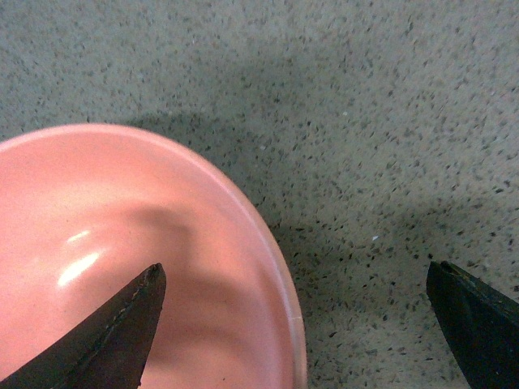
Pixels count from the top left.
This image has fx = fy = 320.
The straight-line distance between the gripper tips and the bowl at (114, 235) is 8.3 centimeters.
